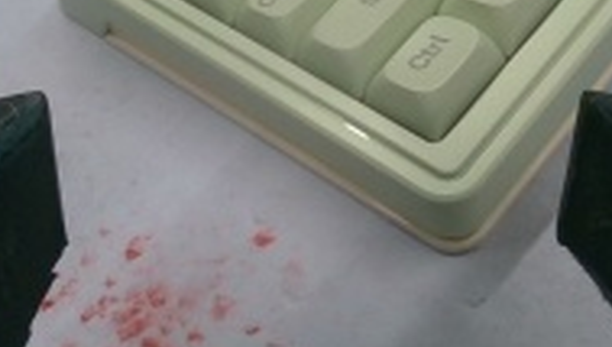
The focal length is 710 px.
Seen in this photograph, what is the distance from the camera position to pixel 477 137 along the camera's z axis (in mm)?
131

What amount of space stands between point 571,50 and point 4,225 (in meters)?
0.107

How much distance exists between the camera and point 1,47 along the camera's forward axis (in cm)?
21.9

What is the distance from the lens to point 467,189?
128 mm

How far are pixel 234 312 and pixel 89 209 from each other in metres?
0.051

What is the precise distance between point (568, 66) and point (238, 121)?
77 mm

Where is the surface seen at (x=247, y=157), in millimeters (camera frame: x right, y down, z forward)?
(-14, -4, 170)

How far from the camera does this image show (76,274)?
166 mm

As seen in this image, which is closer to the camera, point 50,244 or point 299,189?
point 50,244

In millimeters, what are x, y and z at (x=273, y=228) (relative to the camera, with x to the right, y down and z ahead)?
(-7, 12, 158)

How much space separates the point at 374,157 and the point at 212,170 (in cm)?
5.1

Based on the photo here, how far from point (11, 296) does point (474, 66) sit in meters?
0.090

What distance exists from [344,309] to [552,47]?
0.065 meters

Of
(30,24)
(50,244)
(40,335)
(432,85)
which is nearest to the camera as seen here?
(50,244)

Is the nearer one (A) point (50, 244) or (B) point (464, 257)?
(A) point (50, 244)

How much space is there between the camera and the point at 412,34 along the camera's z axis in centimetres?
14.3

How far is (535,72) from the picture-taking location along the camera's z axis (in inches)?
5.30

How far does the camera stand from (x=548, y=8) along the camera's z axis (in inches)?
5.58

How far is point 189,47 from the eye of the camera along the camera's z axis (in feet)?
0.529

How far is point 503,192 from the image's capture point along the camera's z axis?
5.43 inches

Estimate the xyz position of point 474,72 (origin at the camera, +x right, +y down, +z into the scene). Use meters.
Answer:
(0.031, -0.019, 0.134)

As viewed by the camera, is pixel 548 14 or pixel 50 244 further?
pixel 548 14

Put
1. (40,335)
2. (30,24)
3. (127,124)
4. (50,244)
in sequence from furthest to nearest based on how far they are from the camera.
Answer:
(30,24)
(127,124)
(40,335)
(50,244)
